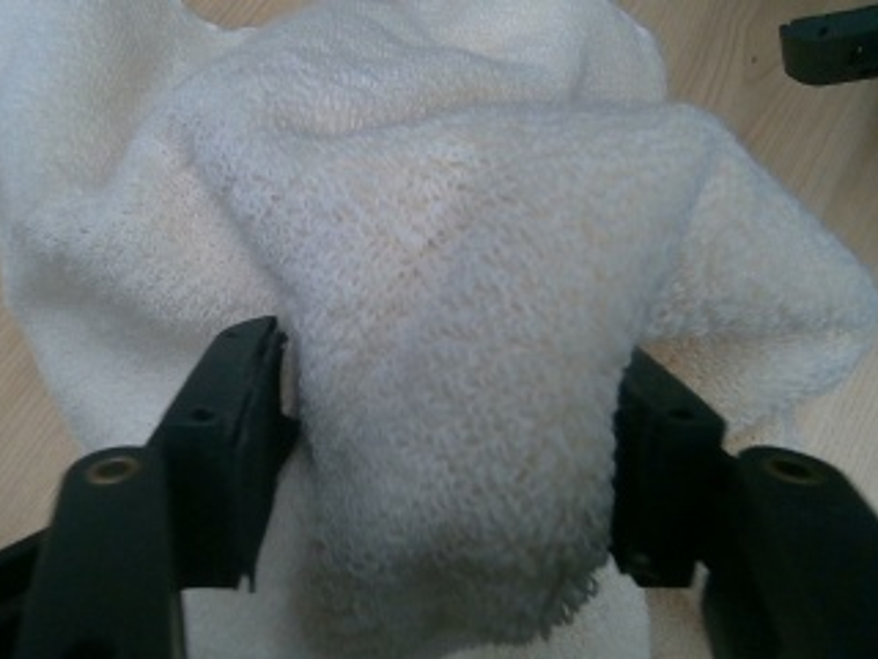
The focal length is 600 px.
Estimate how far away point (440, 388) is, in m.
0.079
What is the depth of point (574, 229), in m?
0.080
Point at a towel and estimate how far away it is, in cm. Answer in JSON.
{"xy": [432, 248], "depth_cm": 8.3}
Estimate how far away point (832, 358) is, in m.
0.099
